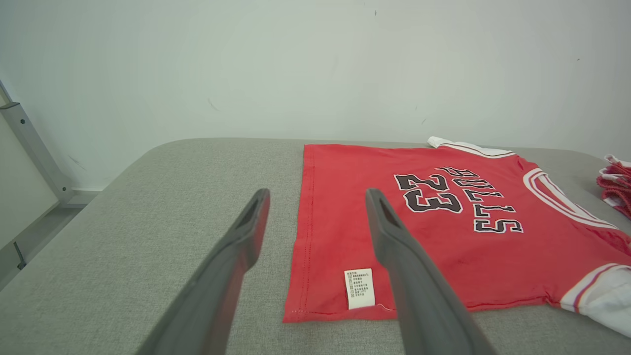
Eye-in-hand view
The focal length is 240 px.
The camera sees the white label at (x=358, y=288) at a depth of 21.4 centimeters.
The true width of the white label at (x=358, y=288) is 2.5 centimeters.
